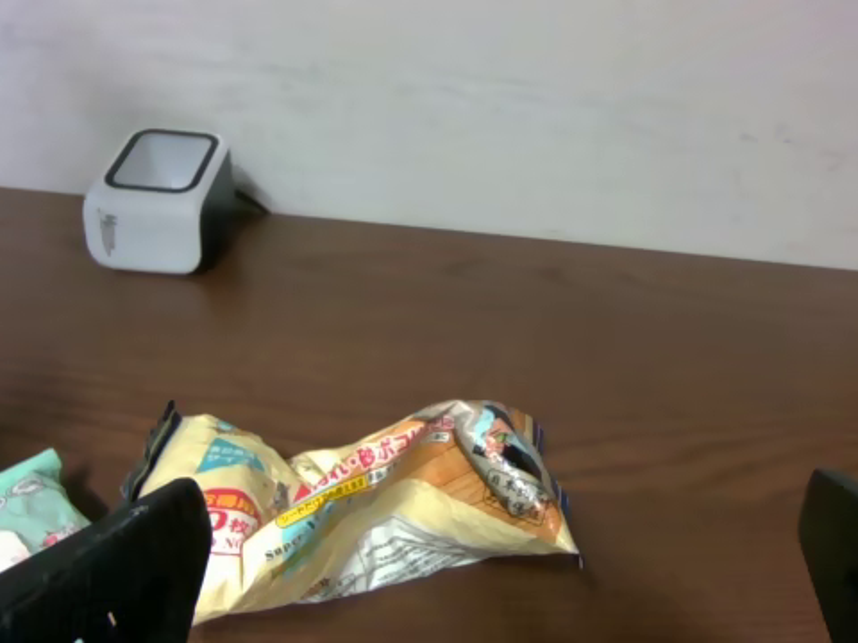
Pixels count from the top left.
Prompt: Check whether the snack bag @ column 344, row 520 sits less than 8.7 centimetres away from the jaw tips. Yes or no?
Response: No.

Prompt: How far forward of the tool tip is the teal packet, along the tool axis?
Response: 10.6 centimetres.

Prompt: Relative to my gripper, is the teal packet on the left or the right?
Response: Left.

